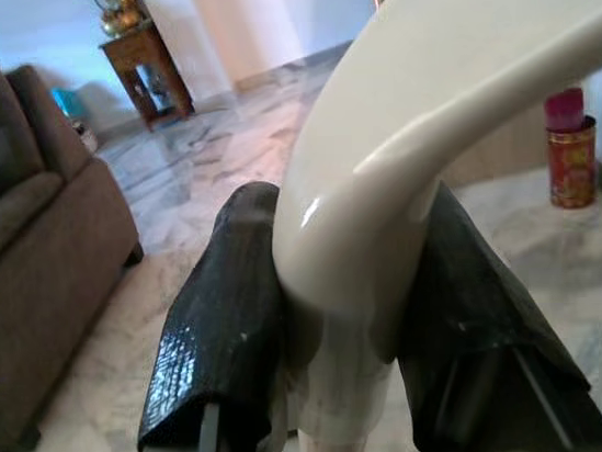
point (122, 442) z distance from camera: 109 cm.
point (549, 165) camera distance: 117 cm.
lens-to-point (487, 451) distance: 9 cm.
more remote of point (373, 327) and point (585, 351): Point (585, 351).
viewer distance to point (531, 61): 7 cm.
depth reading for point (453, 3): 8 cm.
